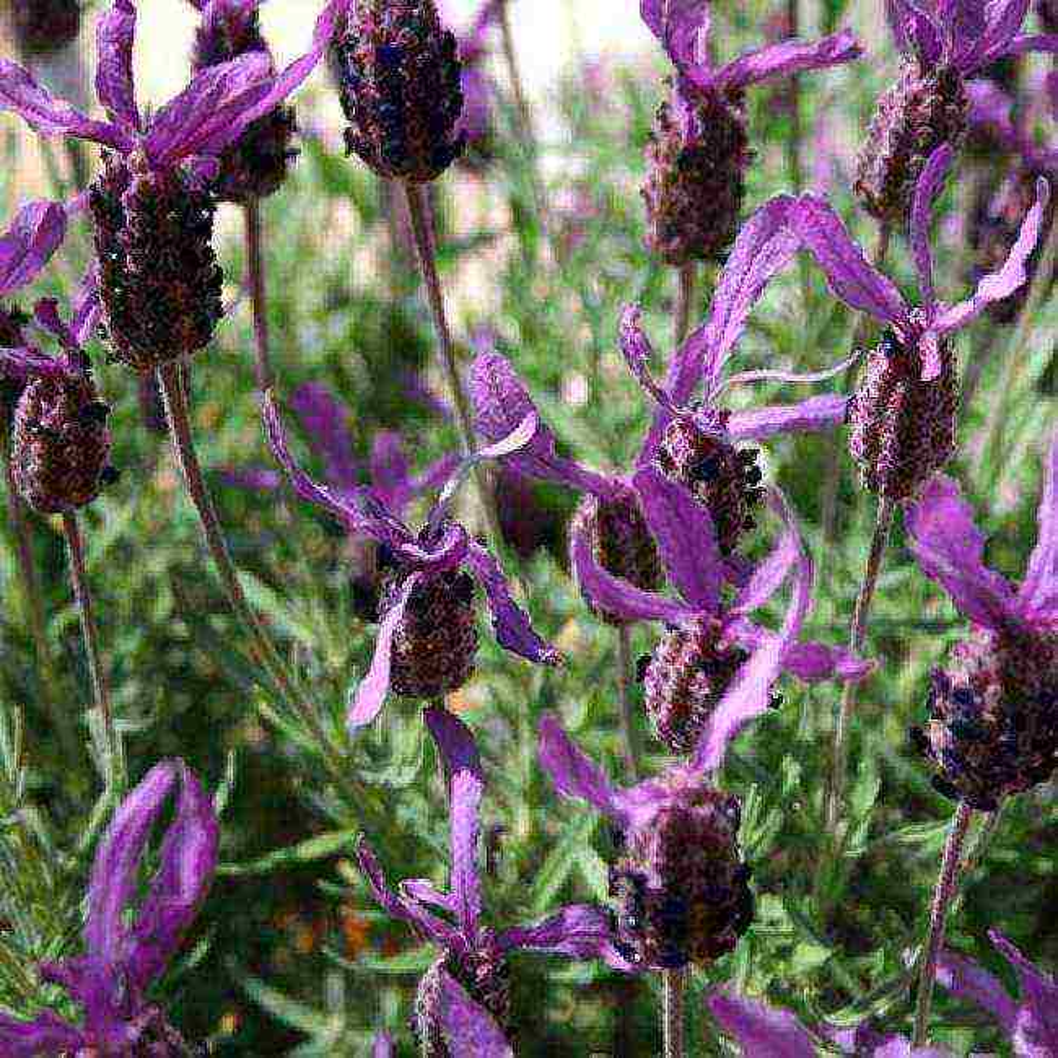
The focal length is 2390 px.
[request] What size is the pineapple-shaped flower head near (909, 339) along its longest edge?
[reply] 0.042 m
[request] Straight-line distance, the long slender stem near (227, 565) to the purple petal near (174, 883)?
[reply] 0.048 m
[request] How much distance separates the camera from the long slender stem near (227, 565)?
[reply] 0.301 m
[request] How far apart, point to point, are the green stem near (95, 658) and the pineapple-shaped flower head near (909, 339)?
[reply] 0.122 m
